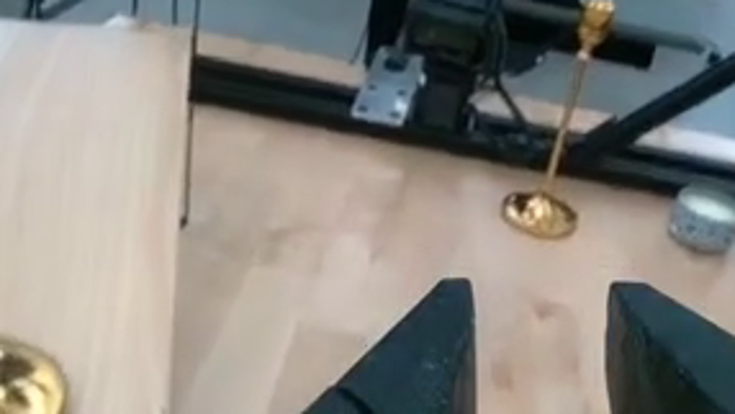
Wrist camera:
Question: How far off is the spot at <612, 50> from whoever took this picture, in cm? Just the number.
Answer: 102.7

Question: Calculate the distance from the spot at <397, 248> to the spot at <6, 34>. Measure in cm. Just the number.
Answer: 30.0

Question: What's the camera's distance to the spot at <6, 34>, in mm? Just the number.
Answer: 509

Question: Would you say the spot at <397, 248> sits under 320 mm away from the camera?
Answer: No

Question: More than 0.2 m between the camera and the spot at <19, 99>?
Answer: Yes

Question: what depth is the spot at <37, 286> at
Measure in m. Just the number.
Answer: 0.325

